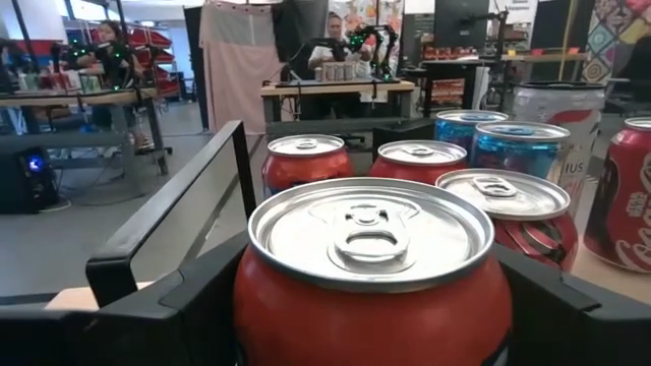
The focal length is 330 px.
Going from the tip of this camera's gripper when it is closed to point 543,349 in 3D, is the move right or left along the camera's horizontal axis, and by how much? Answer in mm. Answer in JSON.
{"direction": "right", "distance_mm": 35}

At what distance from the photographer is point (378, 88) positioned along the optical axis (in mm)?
2527

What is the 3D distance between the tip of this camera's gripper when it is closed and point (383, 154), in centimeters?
10.4

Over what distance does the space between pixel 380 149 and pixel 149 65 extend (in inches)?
148.19

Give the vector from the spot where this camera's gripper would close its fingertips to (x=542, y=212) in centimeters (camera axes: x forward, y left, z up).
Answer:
(1.5, -7.2, 0.9)

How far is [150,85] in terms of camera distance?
300.6 centimetres

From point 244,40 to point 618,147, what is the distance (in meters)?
3.810

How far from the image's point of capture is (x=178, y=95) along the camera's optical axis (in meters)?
4.910

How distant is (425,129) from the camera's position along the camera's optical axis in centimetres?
235.1

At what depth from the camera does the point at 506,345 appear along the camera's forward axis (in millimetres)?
67

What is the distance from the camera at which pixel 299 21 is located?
3.394 metres

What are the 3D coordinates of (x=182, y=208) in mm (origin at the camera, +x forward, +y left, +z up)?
(2518, 1117, -175)

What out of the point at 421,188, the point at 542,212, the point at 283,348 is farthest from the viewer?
the point at 542,212

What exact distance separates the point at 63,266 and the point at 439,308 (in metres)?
2.375

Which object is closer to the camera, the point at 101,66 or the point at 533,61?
the point at 101,66

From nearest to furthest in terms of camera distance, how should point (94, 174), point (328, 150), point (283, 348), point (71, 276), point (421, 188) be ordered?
point (283, 348), point (421, 188), point (328, 150), point (71, 276), point (94, 174)

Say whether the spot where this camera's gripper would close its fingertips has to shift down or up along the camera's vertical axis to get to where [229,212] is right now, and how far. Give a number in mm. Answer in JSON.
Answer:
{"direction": "down", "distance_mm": 180}

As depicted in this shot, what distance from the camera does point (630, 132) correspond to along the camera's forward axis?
0.259 meters

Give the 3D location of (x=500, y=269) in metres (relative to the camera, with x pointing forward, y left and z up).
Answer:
(0.074, -0.039, -0.019)

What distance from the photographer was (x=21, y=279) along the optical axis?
69.00 inches

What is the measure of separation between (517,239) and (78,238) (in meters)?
2.663

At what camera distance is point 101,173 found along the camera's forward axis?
10.174 feet

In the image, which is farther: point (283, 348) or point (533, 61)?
point (533, 61)

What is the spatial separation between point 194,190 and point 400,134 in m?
1.812

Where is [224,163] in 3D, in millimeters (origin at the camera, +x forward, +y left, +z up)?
(3534, 1116, 246)

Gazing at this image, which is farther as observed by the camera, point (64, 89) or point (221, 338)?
point (64, 89)

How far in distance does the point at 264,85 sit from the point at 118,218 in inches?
57.93
